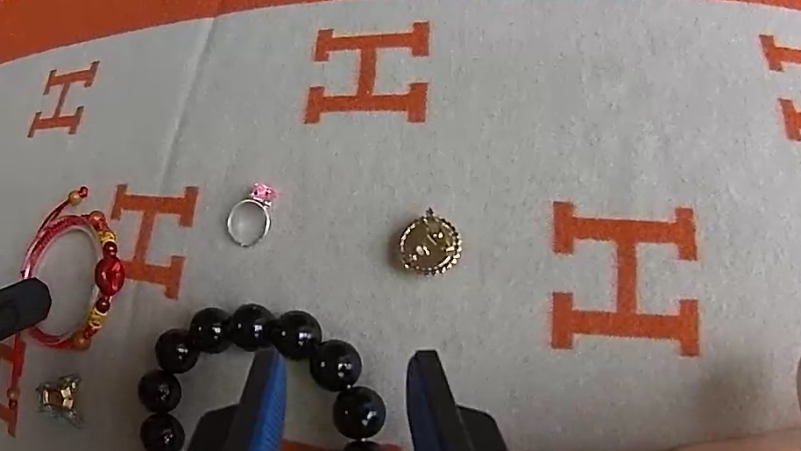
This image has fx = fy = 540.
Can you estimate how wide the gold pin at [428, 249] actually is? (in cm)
Somewhere near 2.0 centimeters.
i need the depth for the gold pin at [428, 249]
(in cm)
16.1 centimeters from the camera.
